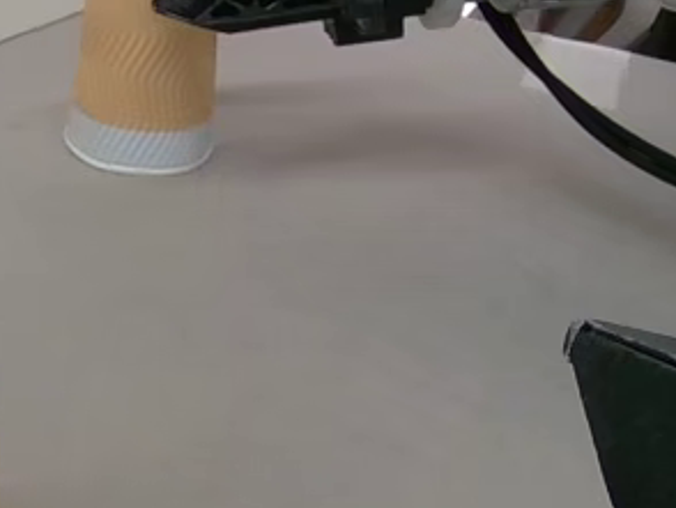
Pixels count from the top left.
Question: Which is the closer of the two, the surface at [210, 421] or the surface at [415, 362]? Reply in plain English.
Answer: The surface at [210, 421], I think.

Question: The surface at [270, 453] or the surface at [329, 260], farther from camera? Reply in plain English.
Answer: The surface at [329, 260] is farther.

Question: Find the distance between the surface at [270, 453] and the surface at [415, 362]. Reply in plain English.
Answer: approx 7.0 cm

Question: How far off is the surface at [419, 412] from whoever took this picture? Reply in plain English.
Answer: Looks like 27.6 cm.

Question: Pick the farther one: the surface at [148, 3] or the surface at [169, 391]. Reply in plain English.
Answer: The surface at [148, 3], I'd say.

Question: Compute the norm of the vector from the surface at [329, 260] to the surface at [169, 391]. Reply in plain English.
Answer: About 10.3 cm.

